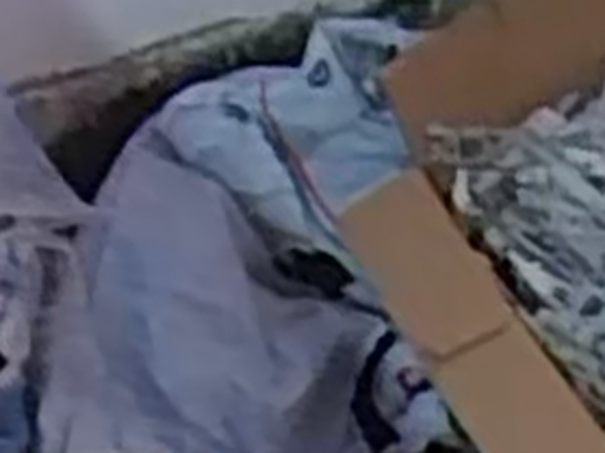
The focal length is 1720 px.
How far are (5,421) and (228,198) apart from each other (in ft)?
0.647

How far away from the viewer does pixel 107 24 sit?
47.03 inches

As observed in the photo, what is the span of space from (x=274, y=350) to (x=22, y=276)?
164 mm

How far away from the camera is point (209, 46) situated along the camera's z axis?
1.116m

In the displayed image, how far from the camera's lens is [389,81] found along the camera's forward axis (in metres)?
1.083

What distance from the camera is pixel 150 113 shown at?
1.081 metres

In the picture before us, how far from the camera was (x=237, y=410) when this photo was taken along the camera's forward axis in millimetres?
1055

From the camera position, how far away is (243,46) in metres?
1.115

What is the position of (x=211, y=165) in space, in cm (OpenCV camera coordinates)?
(-5.5, -3.7, 107.4)

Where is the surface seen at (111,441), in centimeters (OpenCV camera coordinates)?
(-11.1, 12.6, 103.6)

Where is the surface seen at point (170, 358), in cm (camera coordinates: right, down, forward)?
(-7.8, 7.9, 105.1)

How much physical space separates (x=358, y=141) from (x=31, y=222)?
8.37 inches

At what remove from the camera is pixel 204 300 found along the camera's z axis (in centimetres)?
106.3

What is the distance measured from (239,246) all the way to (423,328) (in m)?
0.163

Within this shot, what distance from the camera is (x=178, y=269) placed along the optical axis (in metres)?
1.062

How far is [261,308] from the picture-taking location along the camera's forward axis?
1074mm
